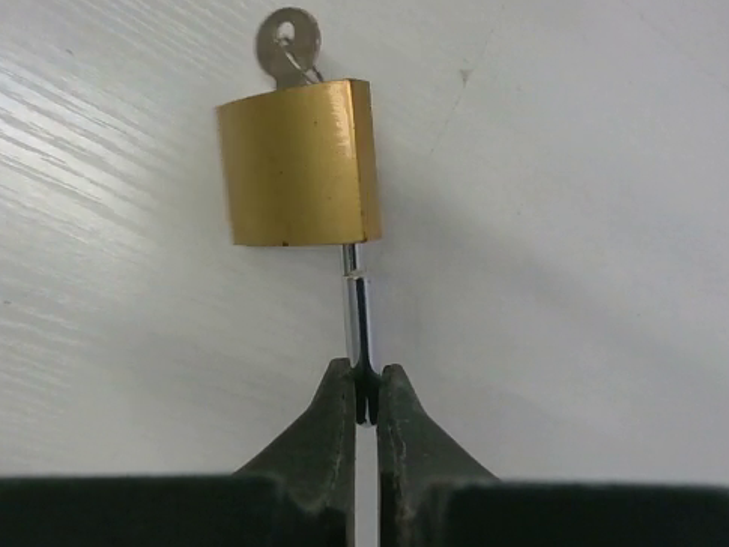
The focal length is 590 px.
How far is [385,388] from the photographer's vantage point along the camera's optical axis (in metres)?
0.12

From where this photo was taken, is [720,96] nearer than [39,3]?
No

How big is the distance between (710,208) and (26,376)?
0.803 feet

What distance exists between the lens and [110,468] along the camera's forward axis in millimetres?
177

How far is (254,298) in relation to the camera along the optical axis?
18.3 centimetres

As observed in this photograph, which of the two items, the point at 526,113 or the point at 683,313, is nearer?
the point at 526,113

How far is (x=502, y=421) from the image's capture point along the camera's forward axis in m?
0.21

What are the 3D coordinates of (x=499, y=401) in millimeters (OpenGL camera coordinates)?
(49, -47, -211)

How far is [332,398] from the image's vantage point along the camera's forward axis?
11.3cm

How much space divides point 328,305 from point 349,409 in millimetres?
83

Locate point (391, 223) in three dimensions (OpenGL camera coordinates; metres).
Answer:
(0.009, 0.016, -0.192)

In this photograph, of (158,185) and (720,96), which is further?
(720,96)

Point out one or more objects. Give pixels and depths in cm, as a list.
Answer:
- small square brass padlock [299, 160]: 14.8 cm
- round-headed silver key [286, 42]: 17.6 cm

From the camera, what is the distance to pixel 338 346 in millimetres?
192

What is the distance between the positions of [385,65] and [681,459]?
0.647 feet

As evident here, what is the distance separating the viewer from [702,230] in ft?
0.74

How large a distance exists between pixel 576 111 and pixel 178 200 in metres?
0.14

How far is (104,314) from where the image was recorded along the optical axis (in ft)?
0.56
